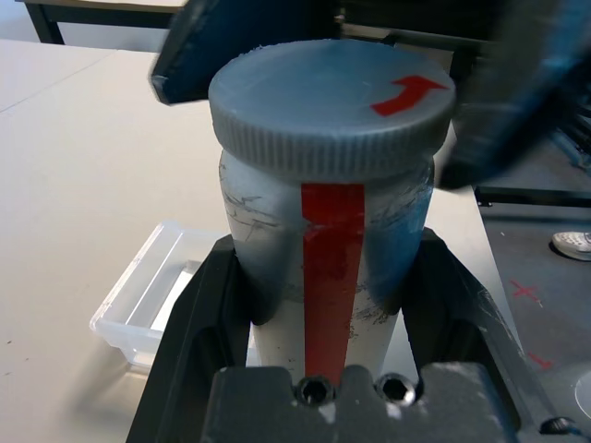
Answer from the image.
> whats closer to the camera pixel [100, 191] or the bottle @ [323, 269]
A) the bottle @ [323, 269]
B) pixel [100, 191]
A
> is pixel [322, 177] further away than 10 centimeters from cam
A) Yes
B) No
B
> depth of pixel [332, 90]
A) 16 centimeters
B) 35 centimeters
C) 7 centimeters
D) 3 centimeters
C
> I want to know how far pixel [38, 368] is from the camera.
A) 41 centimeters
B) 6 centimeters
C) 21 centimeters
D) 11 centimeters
C
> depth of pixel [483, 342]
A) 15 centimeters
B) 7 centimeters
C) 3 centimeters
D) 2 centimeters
B
